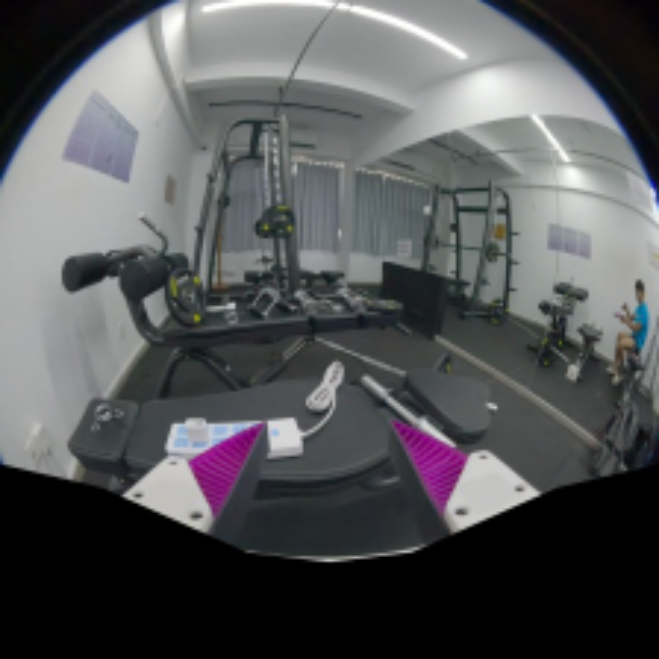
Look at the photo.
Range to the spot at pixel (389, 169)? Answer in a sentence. It's about 4.51 metres away.
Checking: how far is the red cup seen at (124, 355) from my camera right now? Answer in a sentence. No red cup in view, so I can't say.
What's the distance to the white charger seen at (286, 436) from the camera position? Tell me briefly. Roughly 0.50 metres.
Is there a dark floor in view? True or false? true
